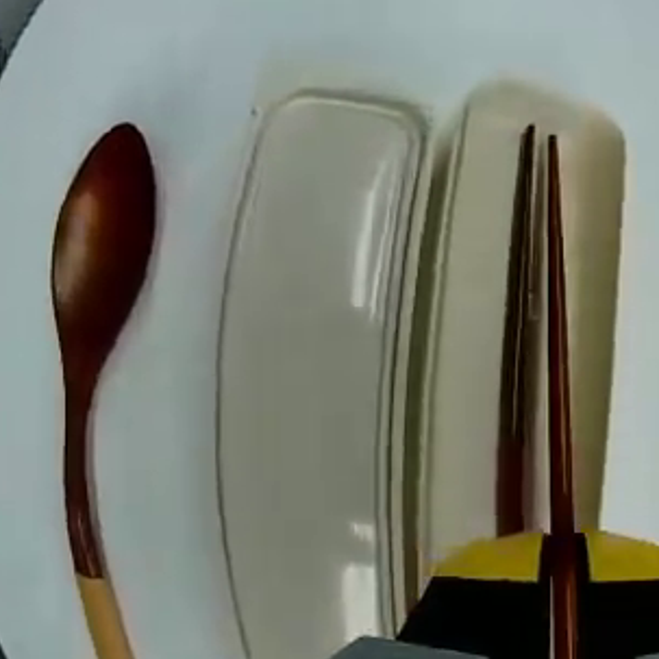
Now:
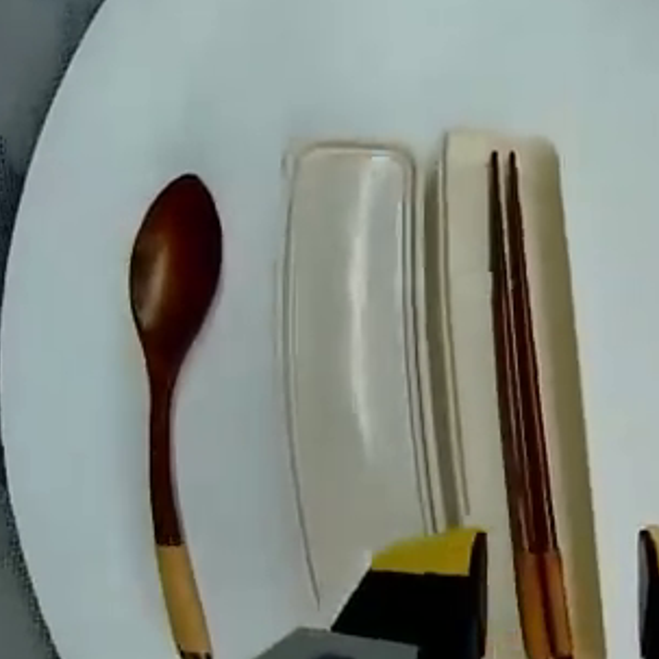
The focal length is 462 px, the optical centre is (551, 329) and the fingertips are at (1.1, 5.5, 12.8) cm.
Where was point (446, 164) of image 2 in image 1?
[467, 128]
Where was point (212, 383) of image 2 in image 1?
[140, 384]
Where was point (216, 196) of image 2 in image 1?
[156, 153]
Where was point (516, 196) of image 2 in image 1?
[554, 188]
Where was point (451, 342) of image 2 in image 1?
[435, 356]
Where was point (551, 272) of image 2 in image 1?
[592, 287]
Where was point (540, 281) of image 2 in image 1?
[576, 296]
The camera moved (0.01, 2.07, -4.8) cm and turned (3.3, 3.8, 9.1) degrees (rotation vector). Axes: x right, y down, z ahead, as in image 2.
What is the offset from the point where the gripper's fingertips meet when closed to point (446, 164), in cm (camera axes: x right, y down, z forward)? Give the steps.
In image 1: (467, 128)
Lens distortion: significant, but it mostly cancels in the depth
Without the rotation = (467, 128) rotated by (-3.3, -3.8, -9.1) degrees = (409, 174)
Shift in x = 409 - 446 = -37 px
Pixels from centre = 409 - 551 = -142 px
Depth = (focal length * move right - pixels from centre * move ahead) / shift = (462 * 0.01 - (-142) * (-4.8)) / (-37) = (4.62 - 681.6) / (-37) = -676.98 / (-37) = 18.3 cm
Right of the camera ≈ -4.4 cm
Down from the camera ≈ -7.0 cm
Offset = (right, down, depth) - fingertips = (-4.4, -7.0, 18.3) - (1.1, 5.5, 12.8) = (-5.5, -12.5, 5.5) cm
If I closed now, would that point be between the fingertips? no
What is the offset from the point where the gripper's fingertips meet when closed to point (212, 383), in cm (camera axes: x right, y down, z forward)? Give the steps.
In image 1: (140, 384)
Lens distortion: too large to triangulate
Depth ≈ 13.3 cm
Right of the camera ≈ -12.3 cm
Down from the camera ≈ 2.0 cm
Offset = (right, down, depth) - fingertips = (-12.3, 2.0, 13.3) - (1.1, 5.5, 12.8) = (-13.4, -3.5, 0.5) cm
If I closed now, would that point be between the fingertips? no
